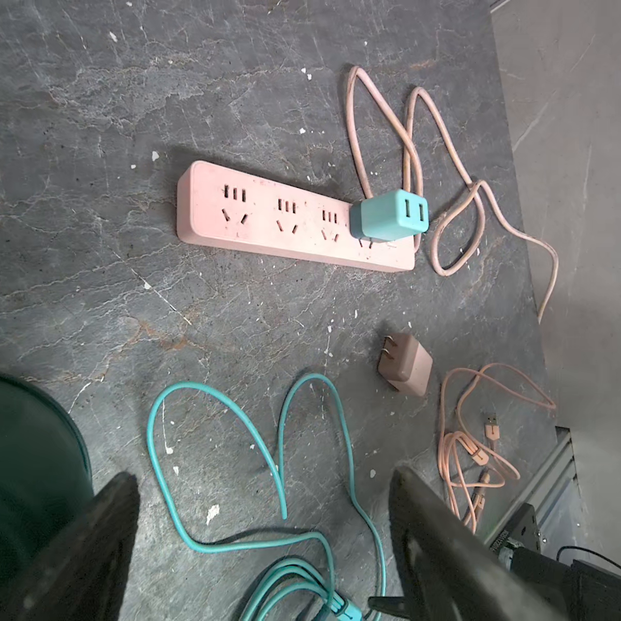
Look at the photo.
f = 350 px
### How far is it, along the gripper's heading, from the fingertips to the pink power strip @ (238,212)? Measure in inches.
6.2 in

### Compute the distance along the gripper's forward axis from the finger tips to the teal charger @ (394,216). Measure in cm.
18.1 cm

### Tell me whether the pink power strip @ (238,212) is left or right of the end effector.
left

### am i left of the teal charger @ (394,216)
yes

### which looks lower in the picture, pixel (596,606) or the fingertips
pixel (596,606)

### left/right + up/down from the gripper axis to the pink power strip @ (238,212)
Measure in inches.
0.6 in to the left; 1.3 in up

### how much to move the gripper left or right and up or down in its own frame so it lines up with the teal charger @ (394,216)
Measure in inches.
3.6 in to the right; 1.0 in up

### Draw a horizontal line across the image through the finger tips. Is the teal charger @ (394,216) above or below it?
above

